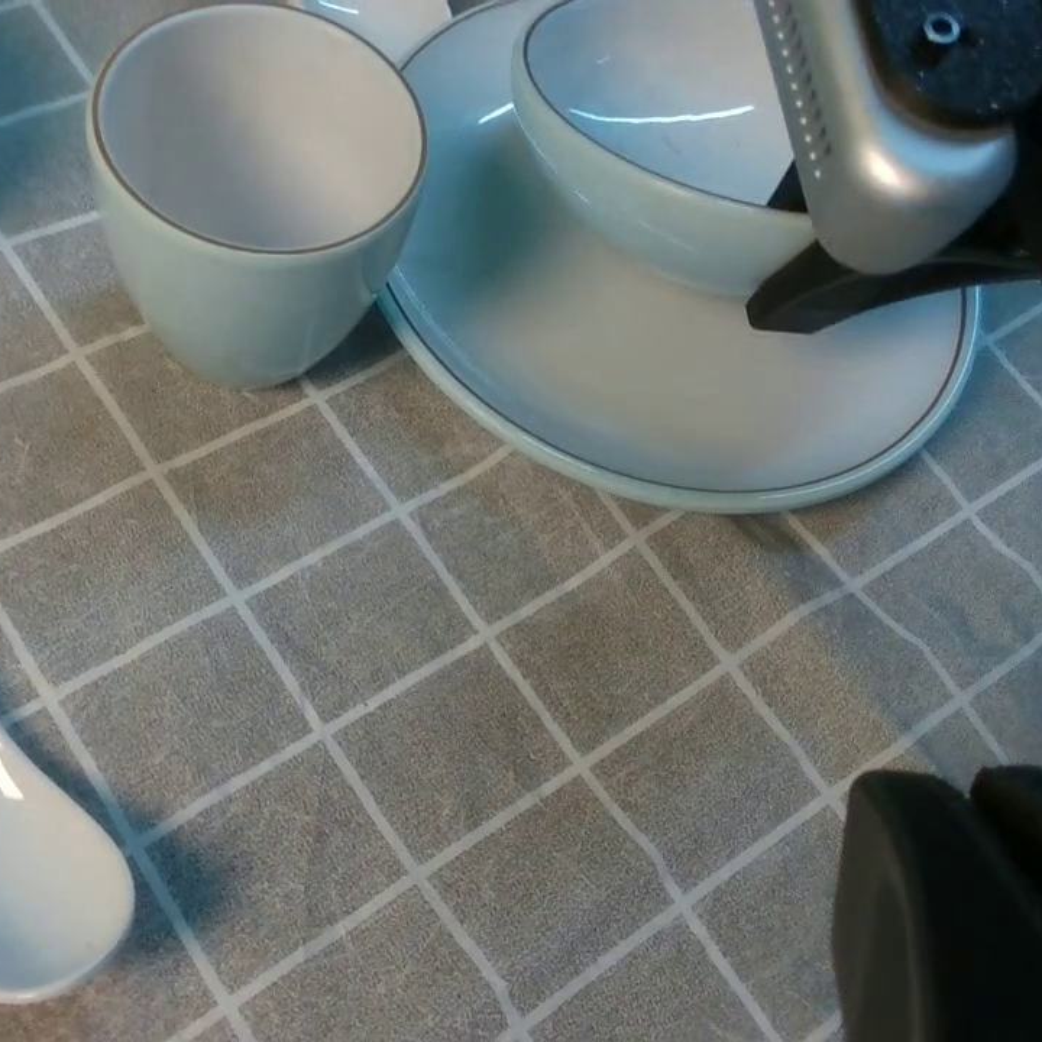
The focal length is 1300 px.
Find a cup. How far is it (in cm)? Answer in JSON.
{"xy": [258, 135], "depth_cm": 31.7}
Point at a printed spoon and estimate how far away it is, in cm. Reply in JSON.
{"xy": [26, 873], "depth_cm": 26.8}
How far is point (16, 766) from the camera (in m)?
0.282
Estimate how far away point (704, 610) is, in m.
0.340
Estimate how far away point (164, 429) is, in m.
0.334
